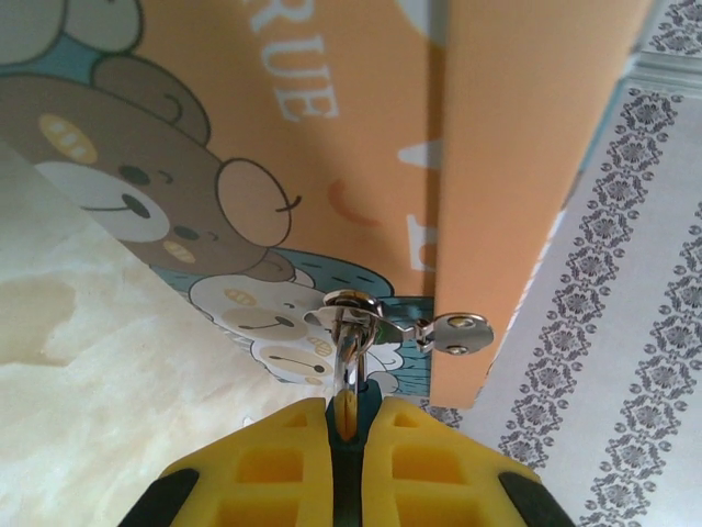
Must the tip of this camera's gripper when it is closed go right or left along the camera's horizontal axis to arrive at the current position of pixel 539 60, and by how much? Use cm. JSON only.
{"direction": "right", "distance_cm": 1.7}

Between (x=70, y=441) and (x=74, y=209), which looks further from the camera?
(x=70, y=441)

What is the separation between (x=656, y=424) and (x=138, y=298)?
70.7 cm

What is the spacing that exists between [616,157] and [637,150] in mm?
28

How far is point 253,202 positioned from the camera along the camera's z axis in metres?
0.07

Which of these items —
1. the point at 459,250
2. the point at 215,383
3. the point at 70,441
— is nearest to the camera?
the point at 459,250

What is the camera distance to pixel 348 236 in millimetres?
71

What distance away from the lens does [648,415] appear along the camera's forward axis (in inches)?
23.53

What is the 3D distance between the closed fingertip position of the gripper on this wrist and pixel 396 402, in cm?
1.4

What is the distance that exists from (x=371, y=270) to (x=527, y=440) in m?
0.68

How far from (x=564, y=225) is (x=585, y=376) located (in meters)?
0.23

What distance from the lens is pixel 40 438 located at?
0.13 meters

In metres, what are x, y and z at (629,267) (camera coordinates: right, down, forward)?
(0.417, 0.000, 0.625)

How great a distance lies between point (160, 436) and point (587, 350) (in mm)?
631

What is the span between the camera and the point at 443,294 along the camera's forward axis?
80 millimetres

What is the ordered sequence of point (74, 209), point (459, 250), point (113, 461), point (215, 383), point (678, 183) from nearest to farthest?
point (459, 250), point (74, 209), point (113, 461), point (215, 383), point (678, 183)

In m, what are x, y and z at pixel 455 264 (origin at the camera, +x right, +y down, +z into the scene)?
(0.018, 0.000, 0.070)

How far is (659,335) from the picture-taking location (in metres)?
0.60

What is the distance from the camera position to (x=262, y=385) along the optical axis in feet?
0.81

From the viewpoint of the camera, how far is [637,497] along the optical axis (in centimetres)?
59.2

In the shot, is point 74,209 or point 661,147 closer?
point 74,209

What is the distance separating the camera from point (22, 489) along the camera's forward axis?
0.13 metres

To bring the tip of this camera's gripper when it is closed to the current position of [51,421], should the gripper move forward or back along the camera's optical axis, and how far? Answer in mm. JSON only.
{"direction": "forward", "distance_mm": 33}

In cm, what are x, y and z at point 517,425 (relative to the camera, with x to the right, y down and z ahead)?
(26.4, 24.1, 65.3)

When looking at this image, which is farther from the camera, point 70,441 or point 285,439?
point 70,441

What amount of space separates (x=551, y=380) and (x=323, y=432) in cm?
66.5

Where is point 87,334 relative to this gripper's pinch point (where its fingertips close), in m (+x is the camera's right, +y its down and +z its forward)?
(-0.078, -0.014, 0.035)
